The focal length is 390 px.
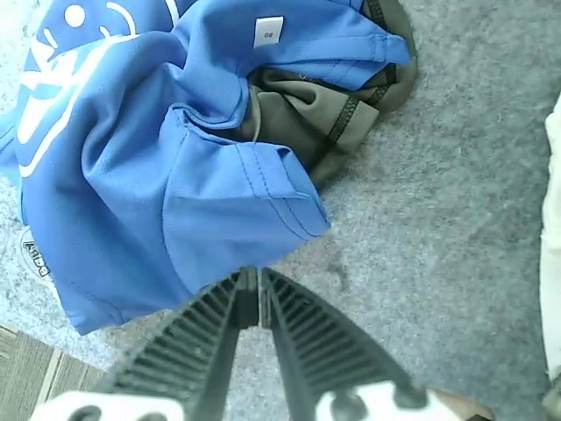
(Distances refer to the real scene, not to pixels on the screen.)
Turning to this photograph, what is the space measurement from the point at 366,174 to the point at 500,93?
3.34 inches

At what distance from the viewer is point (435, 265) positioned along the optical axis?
0.239 m

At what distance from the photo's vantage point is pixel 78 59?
179 millimetres

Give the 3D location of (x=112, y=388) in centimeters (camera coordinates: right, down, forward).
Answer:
(-3.4, 3.6, 8.1)

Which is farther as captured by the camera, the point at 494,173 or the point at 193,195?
the point at 494,173

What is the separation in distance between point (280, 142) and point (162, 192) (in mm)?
68

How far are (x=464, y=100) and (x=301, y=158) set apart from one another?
0.320 ft

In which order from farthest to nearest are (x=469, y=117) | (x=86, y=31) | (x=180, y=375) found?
(x=469, y=117) > (x=86, y=31) > (x=180, y=375)

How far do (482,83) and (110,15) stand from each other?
0.201 m

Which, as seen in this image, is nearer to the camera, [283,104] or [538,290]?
[283,104]

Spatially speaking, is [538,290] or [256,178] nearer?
[256,178]

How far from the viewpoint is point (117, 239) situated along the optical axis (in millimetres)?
199

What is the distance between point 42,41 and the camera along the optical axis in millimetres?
208

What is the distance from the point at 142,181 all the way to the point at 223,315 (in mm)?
95

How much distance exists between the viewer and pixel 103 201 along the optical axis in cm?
18.0

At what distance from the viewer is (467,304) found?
9.44 inches

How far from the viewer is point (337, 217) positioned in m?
0.244

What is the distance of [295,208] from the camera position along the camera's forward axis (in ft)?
0.617

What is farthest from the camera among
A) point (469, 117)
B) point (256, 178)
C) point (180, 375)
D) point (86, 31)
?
point (469, 117)

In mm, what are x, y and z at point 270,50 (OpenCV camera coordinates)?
(-4, -85, 210)

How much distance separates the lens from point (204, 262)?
0.675ft

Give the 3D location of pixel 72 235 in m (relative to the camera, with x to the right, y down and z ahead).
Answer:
(-0.098, 0.011, 0.188)

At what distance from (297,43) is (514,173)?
5.59 inches
